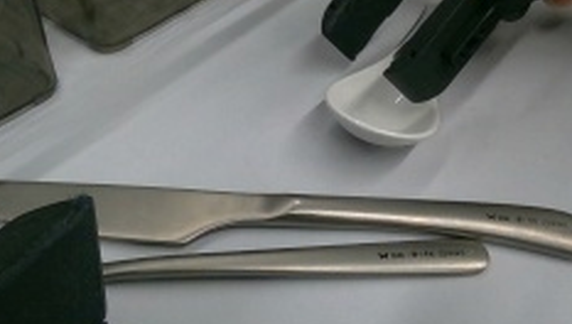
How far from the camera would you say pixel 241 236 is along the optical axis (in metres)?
0.174

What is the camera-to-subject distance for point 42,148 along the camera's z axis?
0.640 ft

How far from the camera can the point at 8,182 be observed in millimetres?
180

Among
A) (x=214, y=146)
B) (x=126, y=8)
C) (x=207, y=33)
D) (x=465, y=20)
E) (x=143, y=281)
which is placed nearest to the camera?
(x=143, y=281)

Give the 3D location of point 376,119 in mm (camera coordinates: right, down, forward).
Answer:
(34, -16, 200)

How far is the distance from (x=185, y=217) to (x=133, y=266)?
0.079ft

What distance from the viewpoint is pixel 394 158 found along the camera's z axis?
0.669 ft

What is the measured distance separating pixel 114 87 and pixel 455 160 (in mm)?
140

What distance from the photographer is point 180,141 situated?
20.3 cm

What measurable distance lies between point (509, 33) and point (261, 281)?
194mm

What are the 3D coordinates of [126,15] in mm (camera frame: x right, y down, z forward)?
(-67, -61, 229)

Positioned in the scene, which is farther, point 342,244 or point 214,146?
point 214,146

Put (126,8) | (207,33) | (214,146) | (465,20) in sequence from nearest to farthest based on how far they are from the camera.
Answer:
(465,20), (214,146), (126,8), (207,33)

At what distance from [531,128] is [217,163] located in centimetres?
13.3

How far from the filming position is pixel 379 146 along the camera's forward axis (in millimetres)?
208

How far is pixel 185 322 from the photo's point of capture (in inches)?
5.97

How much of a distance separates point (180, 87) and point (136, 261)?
8.8 centimetres

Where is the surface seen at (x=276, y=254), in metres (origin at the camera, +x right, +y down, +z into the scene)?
(-0.003, 0.029, 0.166)

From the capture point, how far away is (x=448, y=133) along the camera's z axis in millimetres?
216

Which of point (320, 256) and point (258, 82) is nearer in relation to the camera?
point (320, 256)

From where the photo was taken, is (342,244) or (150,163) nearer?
(342,244)

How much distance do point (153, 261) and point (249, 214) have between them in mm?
34

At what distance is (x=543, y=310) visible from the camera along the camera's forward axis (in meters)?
0.162
